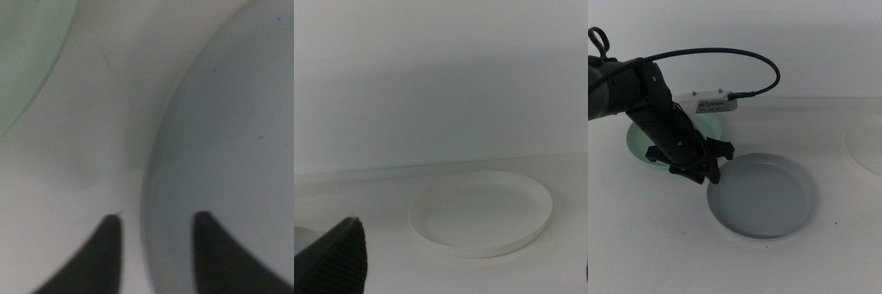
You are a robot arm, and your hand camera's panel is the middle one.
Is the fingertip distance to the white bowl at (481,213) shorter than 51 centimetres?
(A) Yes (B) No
(A) Yes
